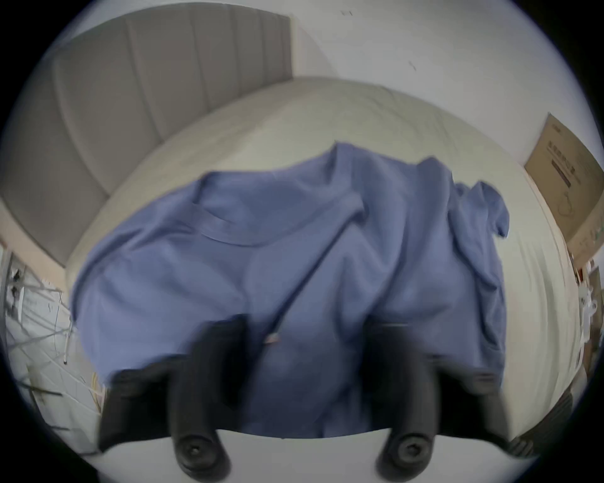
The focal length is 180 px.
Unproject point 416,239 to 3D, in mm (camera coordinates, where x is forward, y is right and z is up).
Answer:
(153, 112, 3)

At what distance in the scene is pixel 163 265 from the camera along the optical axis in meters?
0.149

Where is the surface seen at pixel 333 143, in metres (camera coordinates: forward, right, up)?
(0.230, 0.044, 0.142)

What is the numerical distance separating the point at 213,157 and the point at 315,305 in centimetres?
24.3

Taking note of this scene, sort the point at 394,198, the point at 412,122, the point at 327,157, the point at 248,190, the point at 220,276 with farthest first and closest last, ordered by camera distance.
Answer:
1. the point at 412,122
2. the point at 327,157
3. the point at 248,190
4. the point at 394,198
5. the point at 220,276

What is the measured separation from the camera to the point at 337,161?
0.706ft

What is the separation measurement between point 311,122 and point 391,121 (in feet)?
0.633

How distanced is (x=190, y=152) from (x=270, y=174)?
180 mm

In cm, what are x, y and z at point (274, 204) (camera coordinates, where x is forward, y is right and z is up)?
(18.7, -2.9, 4.1)

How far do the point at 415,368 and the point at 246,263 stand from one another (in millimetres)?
147

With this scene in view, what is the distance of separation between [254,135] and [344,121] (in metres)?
0.172

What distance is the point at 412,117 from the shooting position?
0.362m

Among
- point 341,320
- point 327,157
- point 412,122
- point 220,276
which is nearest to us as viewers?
point 341,320

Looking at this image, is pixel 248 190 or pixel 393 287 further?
pixel 248 190

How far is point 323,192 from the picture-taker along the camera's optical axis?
18.9 cm

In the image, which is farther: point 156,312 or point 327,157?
point 327,157

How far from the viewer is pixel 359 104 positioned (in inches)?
14.95

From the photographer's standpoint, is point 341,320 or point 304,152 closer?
point 341,320

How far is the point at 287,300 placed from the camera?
130 mm

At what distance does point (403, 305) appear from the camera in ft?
0.427

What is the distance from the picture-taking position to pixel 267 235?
0.547ft

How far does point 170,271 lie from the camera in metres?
0.147

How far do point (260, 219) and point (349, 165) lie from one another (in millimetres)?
132
